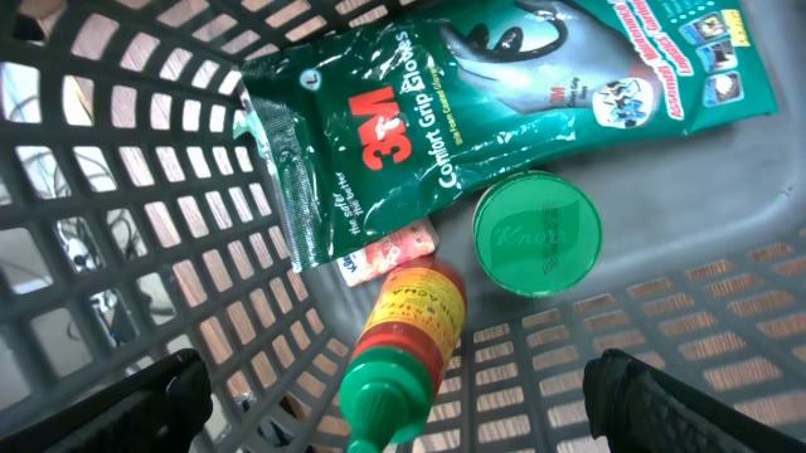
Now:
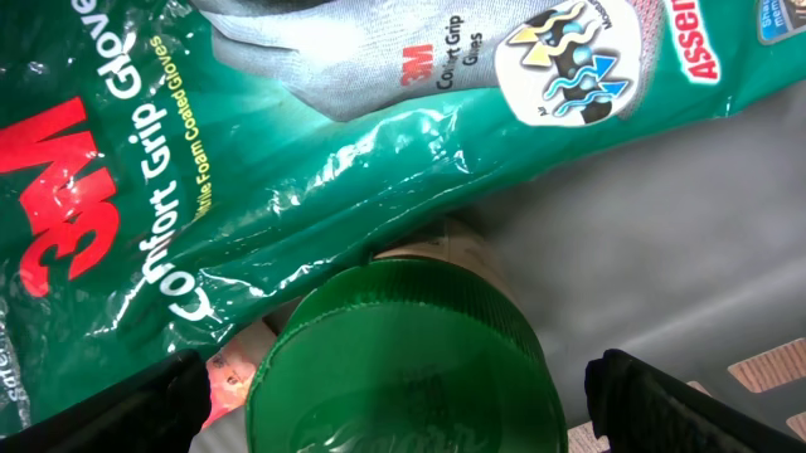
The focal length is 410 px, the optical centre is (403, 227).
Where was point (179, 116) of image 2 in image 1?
[440, 101]
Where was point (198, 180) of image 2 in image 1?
[450, 130]
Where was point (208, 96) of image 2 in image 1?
[454, 94]
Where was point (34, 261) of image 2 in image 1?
[370, 155]
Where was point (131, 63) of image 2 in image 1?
[419, 75]
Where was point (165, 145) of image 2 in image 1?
[432, 113]
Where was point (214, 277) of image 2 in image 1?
[462, 168]
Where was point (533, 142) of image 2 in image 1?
[603, 132]
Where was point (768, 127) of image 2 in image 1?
[722, 150]
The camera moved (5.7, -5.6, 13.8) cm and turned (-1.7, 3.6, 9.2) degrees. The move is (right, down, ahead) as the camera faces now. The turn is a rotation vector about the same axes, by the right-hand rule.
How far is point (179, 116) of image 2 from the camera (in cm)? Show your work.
In image 1: (440, 101)
Lens distortion: small
With the camera's turn undone = (440, 101) rotated by (1.7, -3.6, -9.2) degrees = (393, 86)
Shift in x = 393 - 179 = 214 px
Pixels from centre = 393 - 403 = -10 px
Depth = (focal length * move right - pixels from centre * move ahead) / shift = (410 * 5.7 - (-10) * 13.8) / 214 = (2337 - (-138)) / 214 = 2475 / 214 = 11.6 cm
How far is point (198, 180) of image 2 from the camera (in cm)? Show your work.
In image 1: (450, 130)
Lens distortion: small
With the camera's turn undone = (450, 130) rotated by (1.7, -3.6, -9.2) degrees = (407, 113)
Shift in x = 407 - 198 = 209 px
Pixels from centre = 407 - 403 = 4 px
Depth = (focal length * move right - pixels from centre * move ahead) / shift = (410 * 5.7 - 4 * 13.8) / 209 = (2337 - 55.2) / 209 = 2281.8 / 209 = 10.9 cm
